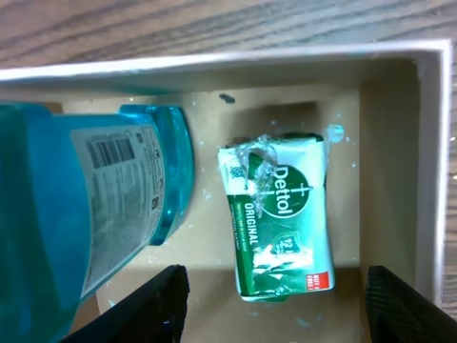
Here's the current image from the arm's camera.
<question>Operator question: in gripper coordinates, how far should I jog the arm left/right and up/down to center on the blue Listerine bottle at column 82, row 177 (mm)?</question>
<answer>58 millimetres to the left; 30 millimetres up</answer>
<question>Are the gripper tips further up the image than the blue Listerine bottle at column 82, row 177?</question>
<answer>no</answer>
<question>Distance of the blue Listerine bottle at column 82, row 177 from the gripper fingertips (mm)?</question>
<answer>67 millimetres</answer>
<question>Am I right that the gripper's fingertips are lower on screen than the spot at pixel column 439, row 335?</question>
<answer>no</answer>
